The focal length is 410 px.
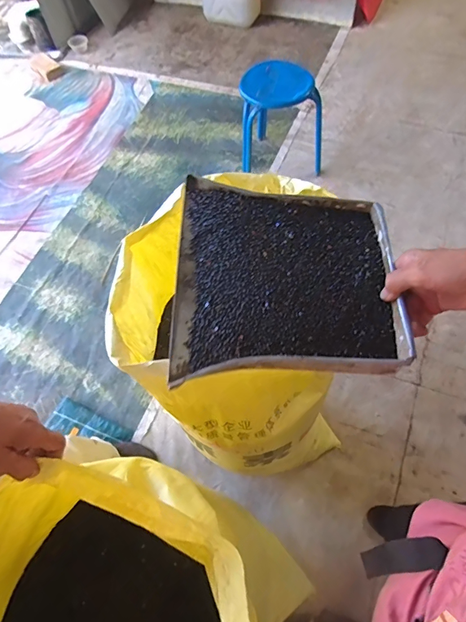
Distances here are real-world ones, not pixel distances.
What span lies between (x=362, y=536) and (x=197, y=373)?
1067mm

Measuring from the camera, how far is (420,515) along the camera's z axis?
0.492 m

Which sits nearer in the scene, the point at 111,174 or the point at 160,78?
the point at 111,174

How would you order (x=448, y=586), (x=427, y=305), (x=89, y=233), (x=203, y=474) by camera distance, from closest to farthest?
(x=448, y=586), (x=427, y=305), (x=203, y=474), (x=89, y=233)

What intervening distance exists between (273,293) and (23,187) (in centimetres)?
199.7

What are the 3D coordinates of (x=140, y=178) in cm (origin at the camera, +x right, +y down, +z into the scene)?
(-44.8, -64.5, 198.6)

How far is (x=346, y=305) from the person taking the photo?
430mm

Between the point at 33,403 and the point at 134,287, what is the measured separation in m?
1.072

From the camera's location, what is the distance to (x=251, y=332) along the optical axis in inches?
16.35

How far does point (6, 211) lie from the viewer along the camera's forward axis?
193.8 cm

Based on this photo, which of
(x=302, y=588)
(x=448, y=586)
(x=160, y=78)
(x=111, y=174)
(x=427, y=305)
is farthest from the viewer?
(x=160, y=78)

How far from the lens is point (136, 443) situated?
1333mm

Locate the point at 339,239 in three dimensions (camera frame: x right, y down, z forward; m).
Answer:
(0.122, -0.083, 0.471)

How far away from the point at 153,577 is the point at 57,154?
2091 millimetres

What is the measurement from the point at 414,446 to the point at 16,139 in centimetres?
238.5

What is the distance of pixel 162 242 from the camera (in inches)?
27.55

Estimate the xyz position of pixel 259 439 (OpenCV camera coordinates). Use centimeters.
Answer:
(4.4, 21.2, 67.6)

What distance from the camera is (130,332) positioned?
2.000 feet

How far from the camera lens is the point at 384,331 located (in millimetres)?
421

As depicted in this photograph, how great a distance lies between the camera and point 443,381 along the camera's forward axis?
142.1 centimetres

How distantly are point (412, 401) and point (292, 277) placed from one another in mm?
1154

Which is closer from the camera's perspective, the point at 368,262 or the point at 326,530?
the point at 368,262

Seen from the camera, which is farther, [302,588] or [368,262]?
[302,588]
